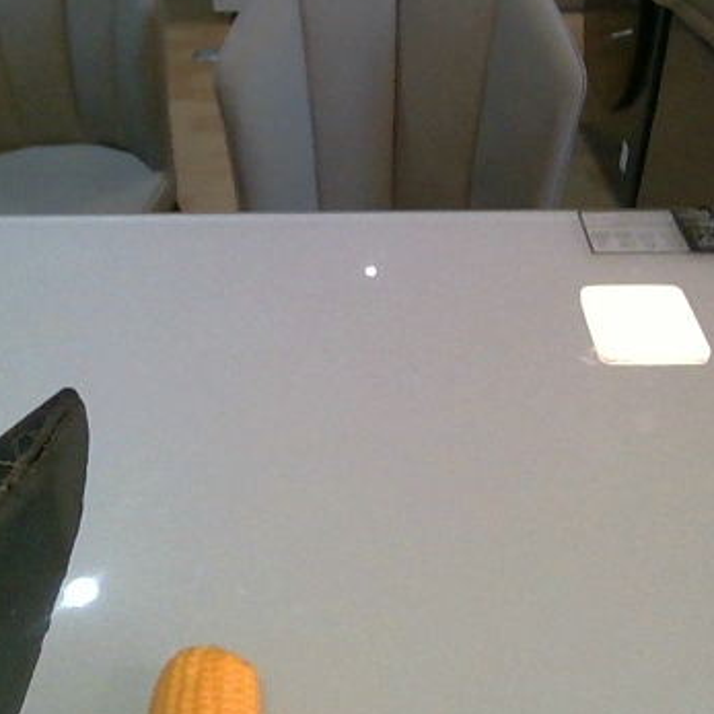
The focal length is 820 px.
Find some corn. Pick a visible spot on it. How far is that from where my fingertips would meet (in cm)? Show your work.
Where the fingertips would meet: at (420, 424), depth ~ 10.0 cm
Corn: at (206, 684), depth ~ 34.2 cm
Forward = object depth - fingertip depth = 34.2 - 10.0 = 24.2 cm
Right of the fingertips ~ -7.1 cm
Down from the fingertips ~ 16.4 cm
Distance = sqrt(forward**2 + right**2 + down**2) = sqrt(24.2**2 + (-7.1)**2 + 16.4**2) = 30.1 cm
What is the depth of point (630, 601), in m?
0.467
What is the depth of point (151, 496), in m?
0.533
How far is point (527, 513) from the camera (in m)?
0.521
